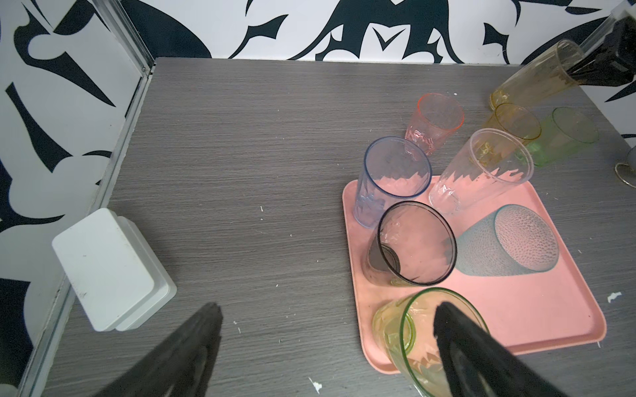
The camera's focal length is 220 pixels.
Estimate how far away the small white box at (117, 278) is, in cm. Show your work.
True size: about 14.8 cm
Edge pixels: (80, 221), (144, 321)
Size in pixels = sqrt((144 - 80)^2 + (321 - 221)^2) = 119 px
Depth = focal length * true size / size in pixels = 220 * 14.8 / 119 = 27.4 cm
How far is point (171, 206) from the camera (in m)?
0.37
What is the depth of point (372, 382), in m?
0.29
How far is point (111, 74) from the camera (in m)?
0.46
